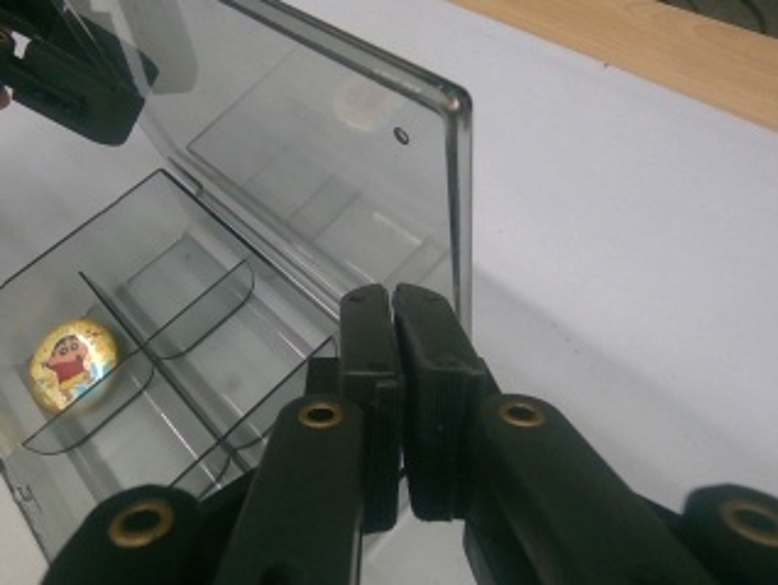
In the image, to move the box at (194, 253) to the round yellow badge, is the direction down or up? down
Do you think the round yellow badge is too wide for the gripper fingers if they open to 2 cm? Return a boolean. true
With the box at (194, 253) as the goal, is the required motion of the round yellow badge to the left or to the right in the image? right
